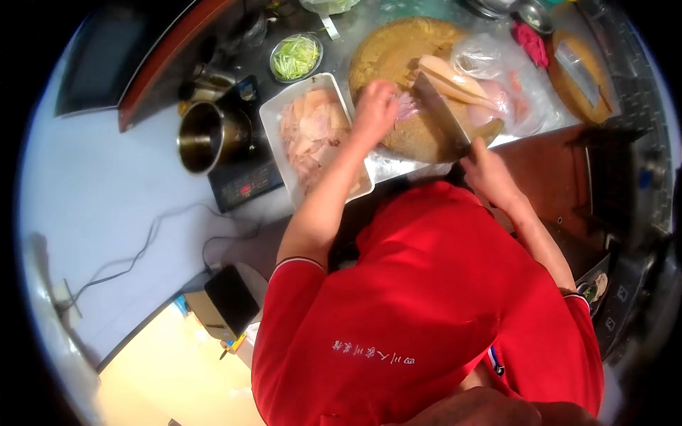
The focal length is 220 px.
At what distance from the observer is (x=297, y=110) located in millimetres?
526

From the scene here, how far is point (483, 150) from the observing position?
329 millimetres

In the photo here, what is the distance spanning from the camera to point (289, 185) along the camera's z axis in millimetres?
559

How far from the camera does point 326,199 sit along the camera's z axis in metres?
0.39

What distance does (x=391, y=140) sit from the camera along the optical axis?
0.47 m

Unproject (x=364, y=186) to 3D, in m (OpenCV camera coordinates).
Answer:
(0.022, -0.084, 0.577)

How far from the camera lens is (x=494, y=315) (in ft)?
0.54

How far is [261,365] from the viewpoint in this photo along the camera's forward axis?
19.0 centimetres

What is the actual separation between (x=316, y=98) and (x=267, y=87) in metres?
0.19

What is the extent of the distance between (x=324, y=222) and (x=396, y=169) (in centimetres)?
29.1

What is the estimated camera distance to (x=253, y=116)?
1.774 feet

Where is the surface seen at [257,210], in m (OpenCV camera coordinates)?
(-0.333, -0.027, 0.690)

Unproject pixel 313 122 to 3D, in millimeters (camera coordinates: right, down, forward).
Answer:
(-111, -247, 521)

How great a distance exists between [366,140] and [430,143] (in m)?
0.16

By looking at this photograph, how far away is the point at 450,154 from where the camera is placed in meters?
0.45
